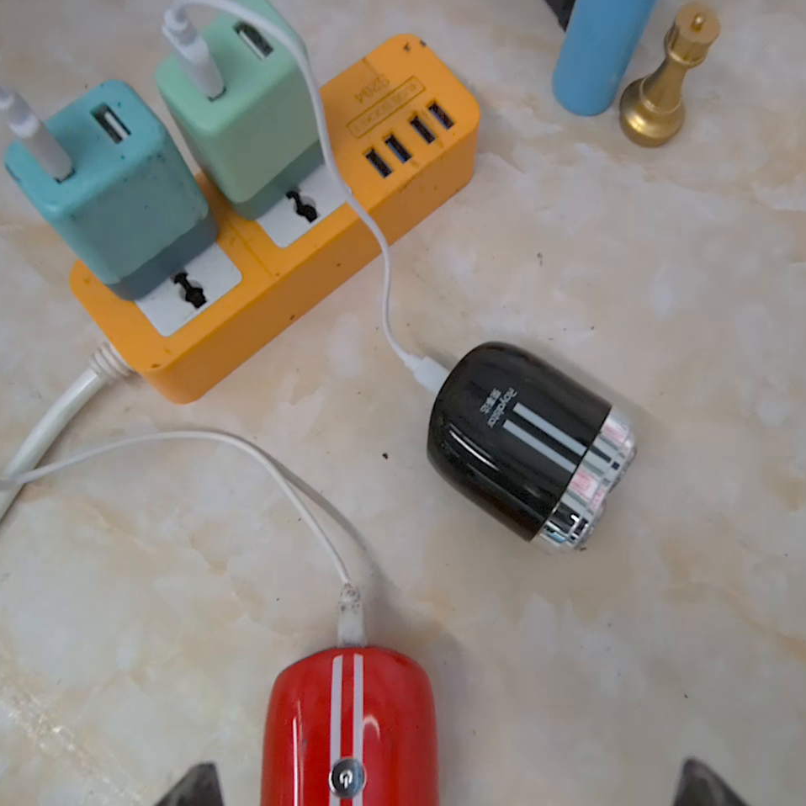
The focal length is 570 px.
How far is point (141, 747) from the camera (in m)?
0.198
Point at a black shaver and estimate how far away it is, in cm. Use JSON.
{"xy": [520, 436], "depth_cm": 19.7}
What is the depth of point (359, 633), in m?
0.196
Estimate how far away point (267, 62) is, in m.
0.163
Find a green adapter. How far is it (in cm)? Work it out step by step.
Pixel: (245, 110)
Opposite edges: (192, 154), (297, 68)
Span in the image = √((297 − 192)² + (154 − 68)²) = 136 px
Real span ≈ 3.9 cm
Distance from the camera = focal length × real span ÷ span in the image = 570 × 3.9 ÷ 136 = 16.3 cm
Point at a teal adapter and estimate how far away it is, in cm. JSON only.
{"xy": [104, 189], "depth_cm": 15.5}
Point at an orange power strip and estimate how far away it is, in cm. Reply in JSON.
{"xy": [288, 304], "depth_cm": 22.0}
